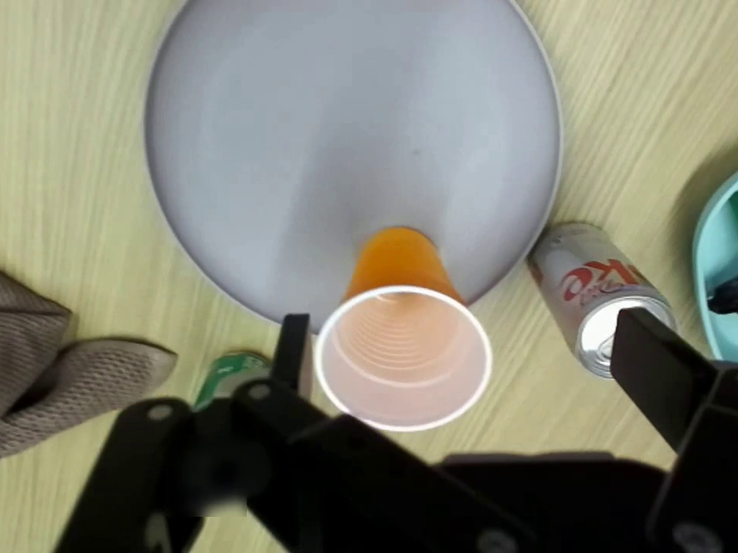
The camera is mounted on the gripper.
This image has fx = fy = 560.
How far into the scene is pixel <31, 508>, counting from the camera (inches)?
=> 21.2
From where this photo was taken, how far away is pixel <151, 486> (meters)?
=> 0.086
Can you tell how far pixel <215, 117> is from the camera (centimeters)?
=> 35.8
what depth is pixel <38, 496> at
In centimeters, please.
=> 53.0
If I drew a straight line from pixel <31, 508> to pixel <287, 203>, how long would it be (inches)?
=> 16.4
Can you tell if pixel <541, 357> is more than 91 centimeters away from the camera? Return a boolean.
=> False
